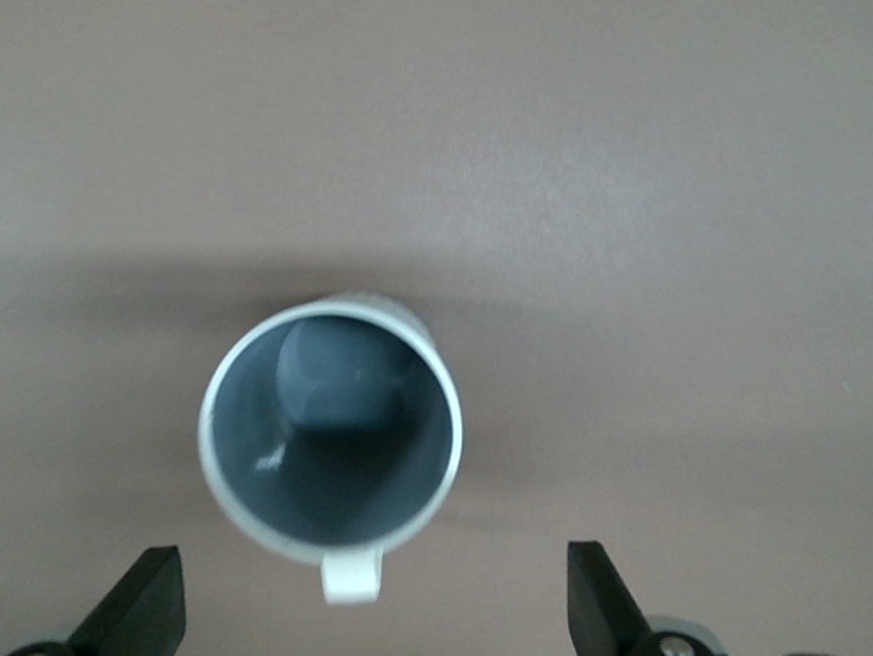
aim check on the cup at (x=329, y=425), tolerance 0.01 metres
nope

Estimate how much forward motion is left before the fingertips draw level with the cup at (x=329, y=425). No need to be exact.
5 inches

